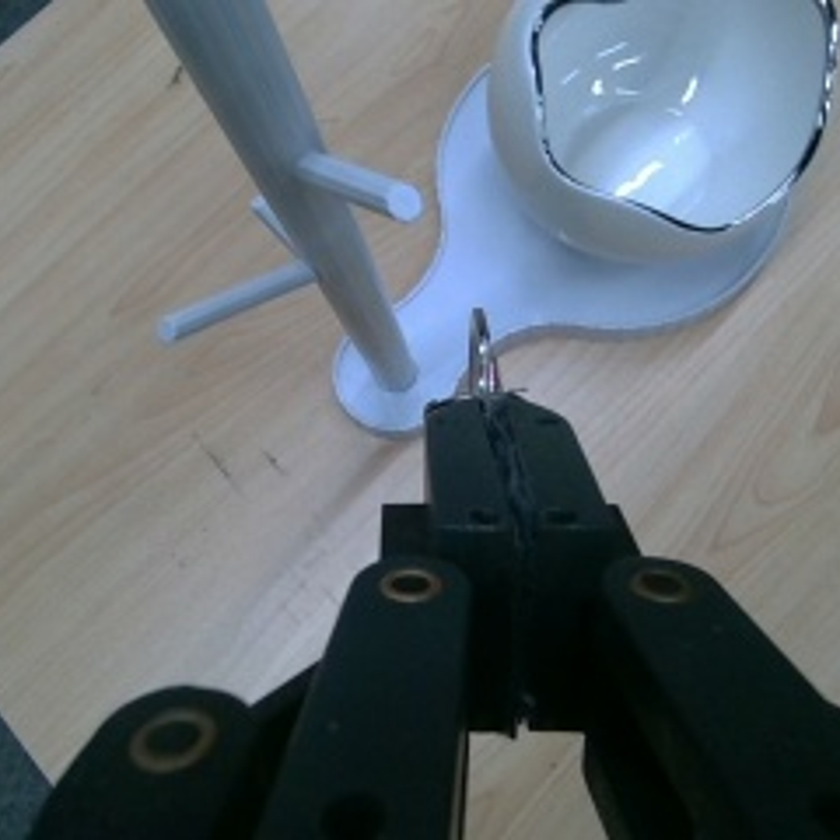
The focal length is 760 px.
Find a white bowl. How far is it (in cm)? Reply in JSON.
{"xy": [656, 96], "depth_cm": 36.2}
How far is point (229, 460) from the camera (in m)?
0.362
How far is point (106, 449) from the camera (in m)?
0.369
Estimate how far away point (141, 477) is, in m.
0.364
